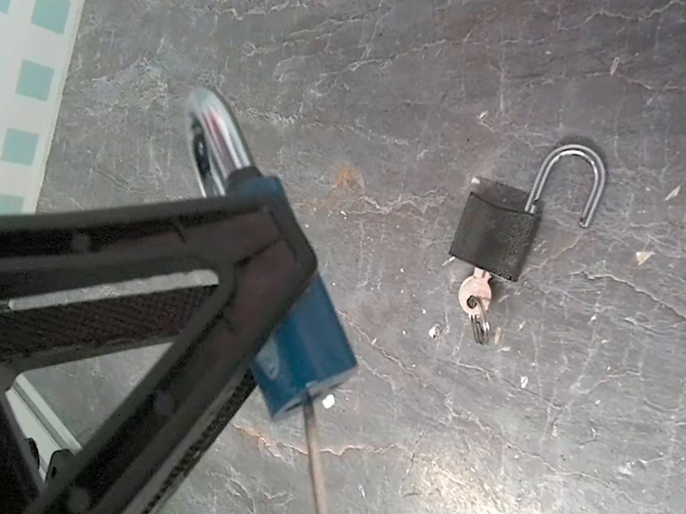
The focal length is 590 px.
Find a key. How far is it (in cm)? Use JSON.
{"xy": [475, 288], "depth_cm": 26.4}
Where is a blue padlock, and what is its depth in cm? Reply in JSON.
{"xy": [305, 362], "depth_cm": 10.2}
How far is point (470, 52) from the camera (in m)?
0.276
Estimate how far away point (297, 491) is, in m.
0.329
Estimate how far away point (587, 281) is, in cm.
24.3
